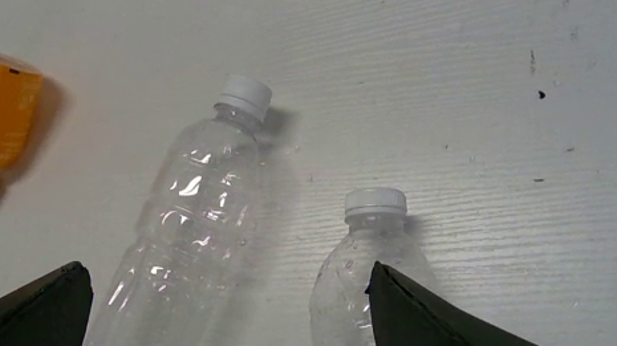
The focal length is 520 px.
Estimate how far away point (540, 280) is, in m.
0.26
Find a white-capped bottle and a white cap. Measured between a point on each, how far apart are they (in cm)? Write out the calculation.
White-capped bottle: at (175, 276), depth ≈ 30.6 cm
White cap: at (246, 94), depth ≈ 31.5 cm
Difference in the image plane ≈ 11.6 cm
Depth difference = 31.5 − 30.6 = 0.9 cm
Distance = √(difference in the image plane² + depth difference²) = √(11.6² + 0.9²) = 11.6 cm
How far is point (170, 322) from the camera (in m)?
0.31
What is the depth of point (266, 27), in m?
0.37
